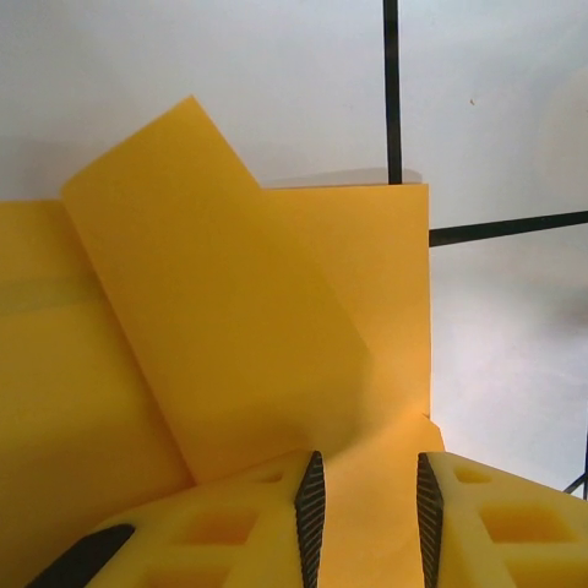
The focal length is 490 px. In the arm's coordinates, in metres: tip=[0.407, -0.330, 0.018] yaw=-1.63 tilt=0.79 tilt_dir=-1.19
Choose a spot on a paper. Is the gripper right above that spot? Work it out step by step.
Paper: pixel (218, 319)
Spot straight below the gripper: (350, 462)
Gap right in the picture ≈ -0.027 m
Gap up in the picture ≈ 0.033 m
Picture right, in the arm's axes = (cos(yaw), sin(yaw)) = (cos(-1.63), sin(-1.63)) = (-0.059, -0.998)
Picture up, in the arm's axes = (-sin(yaw), cos(yaw)) = (0.998, -0.059)
Move = gap right × picture right + gap up × picture up = -0.027 × (-0.059, -0.998) + 0.033 × (0.998, -0.059) = (0.035, 0.025) m
Target = tip + move = (0.407, -0.330) + (0.035, 0.025) = (0.442, -0.305) m
Length of the move = √(0.035² + 0.025²) = 0.043 m
Lined up (within 0.02 m)? 0.043 ≥ 0.02, so no
